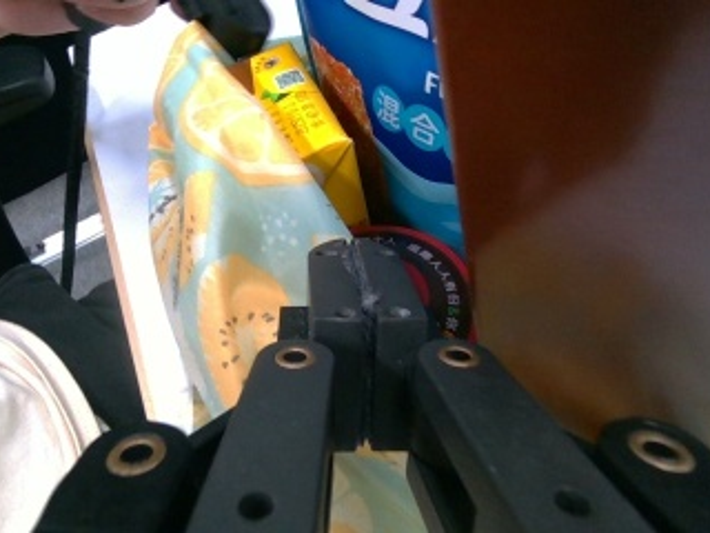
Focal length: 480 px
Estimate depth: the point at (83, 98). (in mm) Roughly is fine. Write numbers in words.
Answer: Three hundred seventy-nine millimetres.
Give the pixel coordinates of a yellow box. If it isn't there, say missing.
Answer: (307, 109)
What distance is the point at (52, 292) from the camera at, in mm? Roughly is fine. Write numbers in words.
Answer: Three hundred forty-one millimetres.
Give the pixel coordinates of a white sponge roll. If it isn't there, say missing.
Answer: missing
